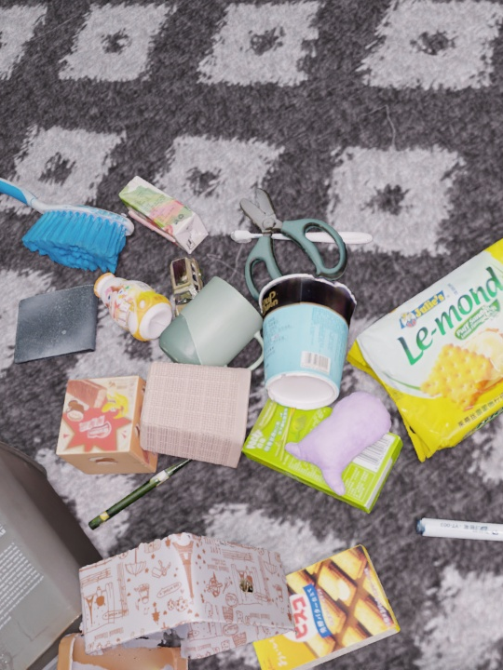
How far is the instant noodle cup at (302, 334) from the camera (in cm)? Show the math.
Endpoints: (307, 274), (307, 410)
Real size ≈ 14.9 cm
Apparent size = 410 - 274 = 136 px
Focal length ≈ 850 px
Depth = focal length × real size / apparent size = 850 × 14.9 / 136 = 93.1 cm
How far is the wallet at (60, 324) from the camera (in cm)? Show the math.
Endpoints: (16, 324), (97, 324)
Real size ≈ 10.6 cm
Apparent size = 97 - 16 = 81 px
Depth = focal length × real size / apparent size = 850 × 10.6 / 81 = 111.2 cm
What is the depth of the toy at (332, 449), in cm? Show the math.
Endpoints: (378, 398), (318, 467)
Real size ≈ 9.5 cm
Apparent size = √((378 - 318)² + (467 - 398)²) = 91 px
Depth = focal length × real size / apparent size = 850 × 9.5 / 91 = 88.7 cm
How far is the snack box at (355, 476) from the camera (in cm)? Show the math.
Endpoints: (258, 416), (388, 476)
Real size ≈ 15.5 cm
Apparent size = √((388 - 258)² + (476 - 416)²) = 143 px
Depth = focal length × real size / apparent size = 850 × 15.5 / 143 = 92.1 cm
